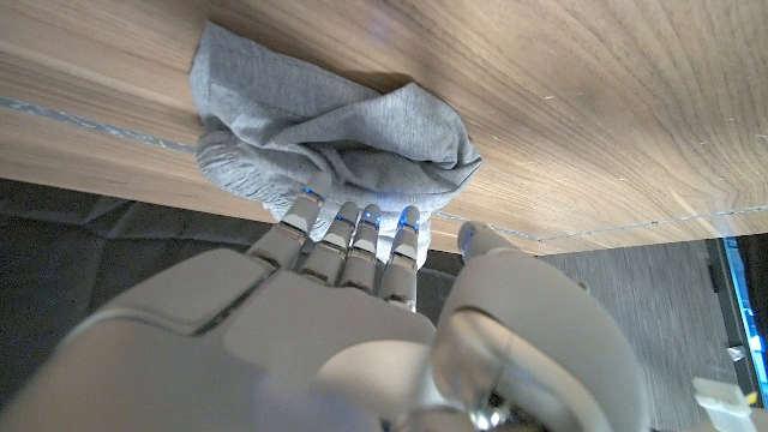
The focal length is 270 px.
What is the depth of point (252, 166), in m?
0.187
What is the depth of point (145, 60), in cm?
16.5
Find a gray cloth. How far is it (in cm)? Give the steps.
Location: (297, 121)
Edges: (199, 112), (460, 190)
Size in pixels = sqrt((460 - 199)^2 + (190 - 112)^2) = 272 px
Physical size ≈ 19.5 cm
Distance = focal length * physical size / size in pixels = 270 * 19.5 / 272 = 19.4 cm
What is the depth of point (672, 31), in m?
0.139
